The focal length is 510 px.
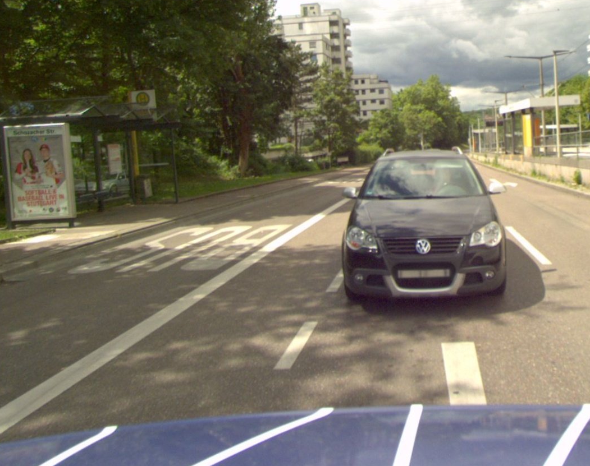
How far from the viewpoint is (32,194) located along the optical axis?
481 inches

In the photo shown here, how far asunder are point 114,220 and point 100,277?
6.44 m

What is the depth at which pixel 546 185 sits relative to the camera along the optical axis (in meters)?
16.9

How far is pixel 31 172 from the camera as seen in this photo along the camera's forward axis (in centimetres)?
1214

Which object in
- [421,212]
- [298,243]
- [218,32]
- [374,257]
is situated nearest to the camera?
[374,257]

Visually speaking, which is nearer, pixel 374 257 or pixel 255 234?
pixel 374 257

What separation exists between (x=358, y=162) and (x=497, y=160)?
57.1 ft

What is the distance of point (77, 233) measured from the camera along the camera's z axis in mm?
12417

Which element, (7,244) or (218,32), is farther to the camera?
(218,32)

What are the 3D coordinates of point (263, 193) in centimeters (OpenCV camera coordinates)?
(-95, -149, 1954)

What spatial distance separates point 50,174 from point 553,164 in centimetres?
1584

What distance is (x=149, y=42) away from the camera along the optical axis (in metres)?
14.8

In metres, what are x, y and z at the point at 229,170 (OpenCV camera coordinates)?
(-3.50, -3.79, 31.66)

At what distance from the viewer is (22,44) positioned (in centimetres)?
1634

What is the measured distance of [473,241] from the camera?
4501 mm

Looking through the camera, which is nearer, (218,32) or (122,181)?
(218,32)

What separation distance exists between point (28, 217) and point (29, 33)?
474 cm

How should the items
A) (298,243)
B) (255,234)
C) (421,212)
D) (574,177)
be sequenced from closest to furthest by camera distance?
(421,212)
(298,243)
(255,234)
(574,177)

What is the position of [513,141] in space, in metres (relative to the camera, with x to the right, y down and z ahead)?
(12.71, -5.14, 27.32)

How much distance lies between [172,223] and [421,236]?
8797 mm

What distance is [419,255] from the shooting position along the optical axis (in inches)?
173

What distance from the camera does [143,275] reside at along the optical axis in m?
8.17

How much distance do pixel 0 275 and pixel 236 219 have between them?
601 cm
